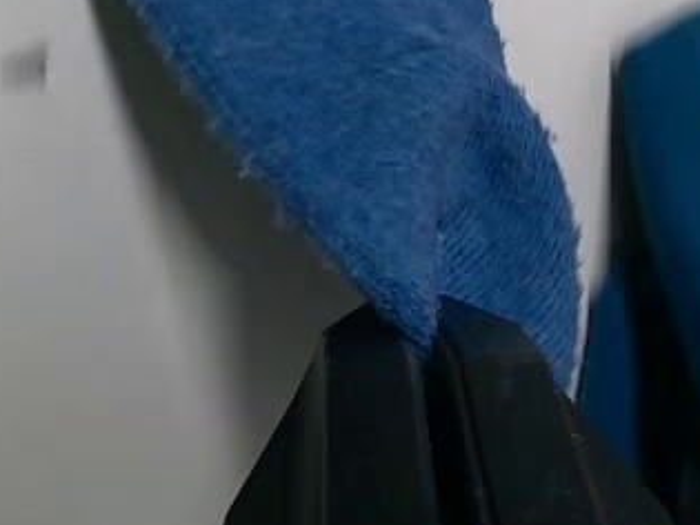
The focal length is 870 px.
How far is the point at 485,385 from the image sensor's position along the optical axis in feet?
0.237

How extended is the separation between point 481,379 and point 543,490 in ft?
0.038

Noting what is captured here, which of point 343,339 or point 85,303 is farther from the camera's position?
point 85,303

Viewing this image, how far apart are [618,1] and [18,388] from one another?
15.2 cm

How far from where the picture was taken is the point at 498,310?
4.70 inches

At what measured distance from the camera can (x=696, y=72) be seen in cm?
18.5

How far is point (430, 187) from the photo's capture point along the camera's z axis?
0.340 ft

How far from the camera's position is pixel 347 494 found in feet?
0.208

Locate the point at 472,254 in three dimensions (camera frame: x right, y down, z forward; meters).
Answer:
(0.016, -0.001, 0.119)

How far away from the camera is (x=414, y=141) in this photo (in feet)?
0.346

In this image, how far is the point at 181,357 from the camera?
4.52 inches

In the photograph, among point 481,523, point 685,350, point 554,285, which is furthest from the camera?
point 685,350

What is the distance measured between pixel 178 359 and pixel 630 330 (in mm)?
100

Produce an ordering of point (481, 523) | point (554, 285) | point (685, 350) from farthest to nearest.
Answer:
1. point (685, 350)
2. point (554, 285)
3. point (481, 523)

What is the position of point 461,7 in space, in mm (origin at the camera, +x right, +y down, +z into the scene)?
(18, -43, 144)

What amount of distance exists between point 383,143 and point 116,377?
0.146 ft

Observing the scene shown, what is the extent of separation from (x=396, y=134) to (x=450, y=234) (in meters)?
0.019

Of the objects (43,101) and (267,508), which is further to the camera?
(43,101)

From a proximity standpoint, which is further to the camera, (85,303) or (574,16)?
(574,16)

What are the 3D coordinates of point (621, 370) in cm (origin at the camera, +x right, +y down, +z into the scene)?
(5.4, 2.1, 17.3)

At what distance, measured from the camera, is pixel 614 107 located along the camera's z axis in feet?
0.615

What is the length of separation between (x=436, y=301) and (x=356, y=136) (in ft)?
0.087

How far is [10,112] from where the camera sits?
0.104 m
